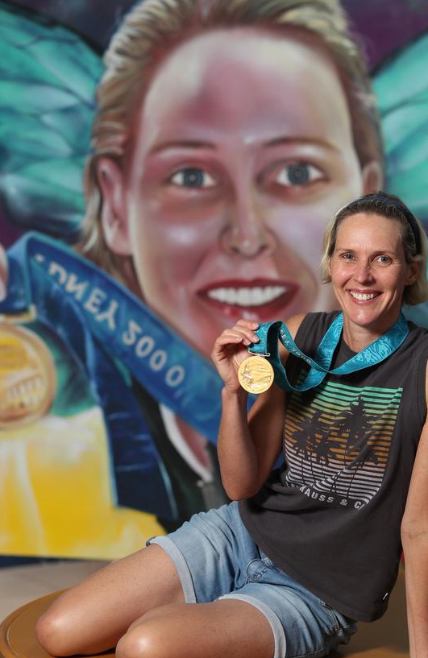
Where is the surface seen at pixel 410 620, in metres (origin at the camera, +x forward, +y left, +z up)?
(1.89, -0.38, -0.57)

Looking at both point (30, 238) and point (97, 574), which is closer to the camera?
point (97, 574)

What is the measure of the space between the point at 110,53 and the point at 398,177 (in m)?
1.43

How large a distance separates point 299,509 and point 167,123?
2.65 metres

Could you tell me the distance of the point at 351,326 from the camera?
2083mm

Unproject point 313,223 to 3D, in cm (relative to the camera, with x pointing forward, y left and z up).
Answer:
(425, -43, 45)

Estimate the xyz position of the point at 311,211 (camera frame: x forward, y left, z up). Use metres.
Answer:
(4.25, -0.42, 0.51)

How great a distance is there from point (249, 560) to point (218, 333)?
2.31 metres

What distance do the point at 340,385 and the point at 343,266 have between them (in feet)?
0.83

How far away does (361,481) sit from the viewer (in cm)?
202

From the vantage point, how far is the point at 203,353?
4402 millimetres

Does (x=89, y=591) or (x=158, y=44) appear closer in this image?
(x=89, y=591)

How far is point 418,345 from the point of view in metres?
2.00

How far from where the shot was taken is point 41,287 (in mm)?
4584

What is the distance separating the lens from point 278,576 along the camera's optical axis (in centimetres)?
208

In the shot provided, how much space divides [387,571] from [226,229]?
98.3 inches

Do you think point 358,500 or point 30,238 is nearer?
point 358,500

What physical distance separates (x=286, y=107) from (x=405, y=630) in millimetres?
2553

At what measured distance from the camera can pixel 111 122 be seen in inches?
176

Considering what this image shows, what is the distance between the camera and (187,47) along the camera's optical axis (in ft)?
14.3

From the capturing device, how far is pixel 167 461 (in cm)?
441
